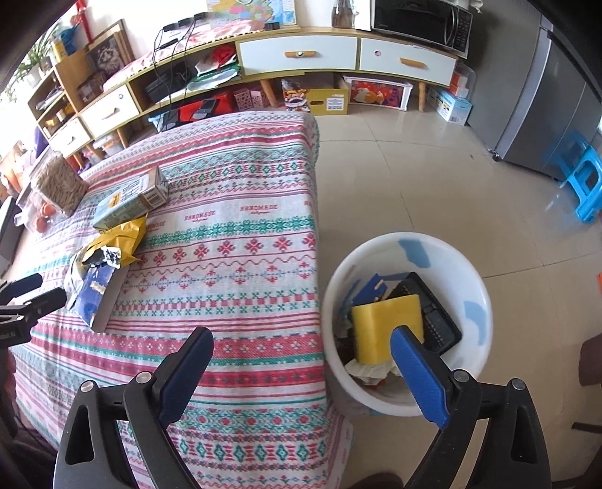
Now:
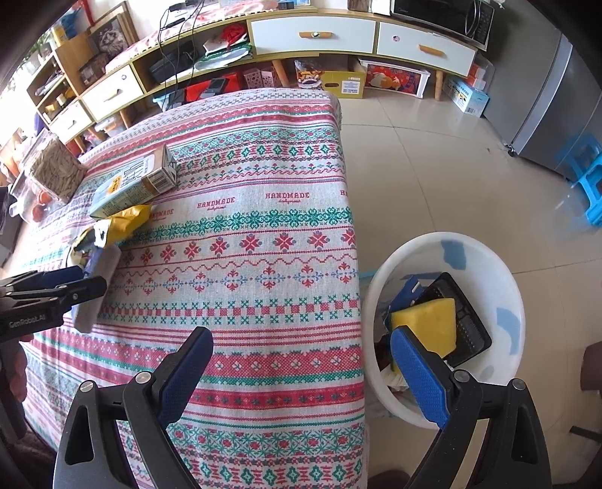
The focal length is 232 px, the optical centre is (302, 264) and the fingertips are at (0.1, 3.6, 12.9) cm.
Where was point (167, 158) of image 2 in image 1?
[160, 177]
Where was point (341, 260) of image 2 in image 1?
[302, 259]
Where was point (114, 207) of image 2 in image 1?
[115, 219]
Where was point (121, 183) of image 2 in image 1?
[120, 199]
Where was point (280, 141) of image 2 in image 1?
[256, 161]
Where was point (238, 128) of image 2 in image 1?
[220, 150]
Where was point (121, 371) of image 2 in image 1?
[116, 358]
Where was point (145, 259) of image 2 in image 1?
[141, 263]
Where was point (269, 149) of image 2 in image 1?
[246, 168]
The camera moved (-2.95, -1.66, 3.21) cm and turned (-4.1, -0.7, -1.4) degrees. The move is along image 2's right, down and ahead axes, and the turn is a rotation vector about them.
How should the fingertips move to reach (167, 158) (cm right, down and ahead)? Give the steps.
In image 1: (160, 177)
Lens distortion: too large to triangulate
Depth by eye ≈ 20.6 cm
Right of the camera ≈ -14.9 cm
Down from the camera ≈ -11.8 cm
From the fingertips = (right, down, depth) - fingertips = (-14.9, -11.8, 20.6) - (0.1, 3.6, 12.9) = (-15.0, -15.4, 7.7) cm
Would closing now pinch that exact spot? no
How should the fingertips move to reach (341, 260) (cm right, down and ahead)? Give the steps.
In image 1: (302, 259)
Lens distortion: small
With the camera's turn undone = (302, 259) rotated by (4.1, 0.7, 1.4) degrees = (305, 242)
Shift in x = 305 - 341 = -36 px
Pixels from centre = 305 - 302 = 3 px
Depth = (focal length · move right - pixels from centre · move ahead) / shift = (232 · (-2.95) - 3 · 3.21) / (-36) = (-684.4 - 9.63) / (-36) = -694.03 / (-36) = 19.3 cm
Right of the camera = (x - centre x) · depth / focal length = (341 - 302) · 19.3 / 232 = 3.2 cm
Down from the camera = (y - centre y) · depth / focal length = (260 - 264) · 19.3 / 232 = -0.3 cm
From the fingertips = (right, down, depth) - fingertips = (3.2, -0.3, 19.3) - (0.1, 3.6, 12.9) = (3.1, -3.9, 6.4) cm
Would closing now pinch that exact spot? no
